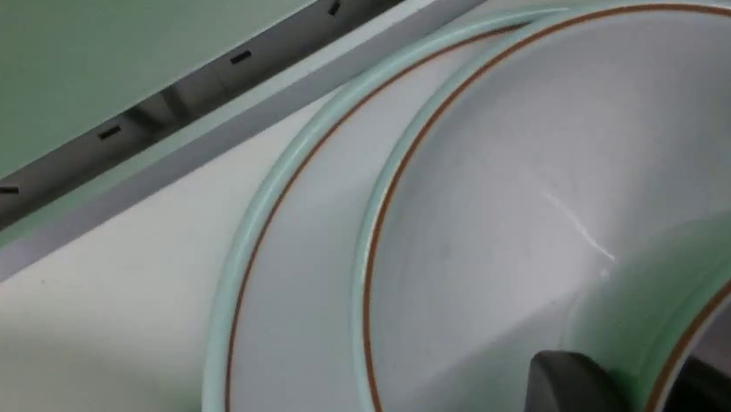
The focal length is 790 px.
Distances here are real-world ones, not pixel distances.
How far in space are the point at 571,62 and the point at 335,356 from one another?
8.4cm

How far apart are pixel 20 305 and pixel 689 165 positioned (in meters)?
0.159

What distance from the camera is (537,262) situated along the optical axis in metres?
0.189

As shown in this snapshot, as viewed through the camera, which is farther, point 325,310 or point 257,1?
point 257,1

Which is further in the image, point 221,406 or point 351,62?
point 351,62

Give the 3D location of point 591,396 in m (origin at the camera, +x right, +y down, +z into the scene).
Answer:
(0.028, 0.024, 0.103)

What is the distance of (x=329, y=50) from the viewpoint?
0.633ft

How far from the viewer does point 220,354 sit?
6.75 inches

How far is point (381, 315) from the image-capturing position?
17.7 cm

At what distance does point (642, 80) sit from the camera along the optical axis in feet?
0.613

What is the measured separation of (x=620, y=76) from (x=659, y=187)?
2.9 centimetres

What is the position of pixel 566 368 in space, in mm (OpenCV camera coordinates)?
(27, 22, 111)

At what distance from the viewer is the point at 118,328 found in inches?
7.09

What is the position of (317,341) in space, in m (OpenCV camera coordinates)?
(-0.011, 0.030, 0.174)

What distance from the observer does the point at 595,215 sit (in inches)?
7.56

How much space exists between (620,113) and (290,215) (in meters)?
0.079

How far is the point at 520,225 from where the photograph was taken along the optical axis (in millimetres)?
189

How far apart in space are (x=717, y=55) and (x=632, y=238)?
45 mm

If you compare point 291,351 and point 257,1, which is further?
point 257,1

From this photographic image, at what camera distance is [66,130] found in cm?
18.5

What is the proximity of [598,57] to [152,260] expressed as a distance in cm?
11.2
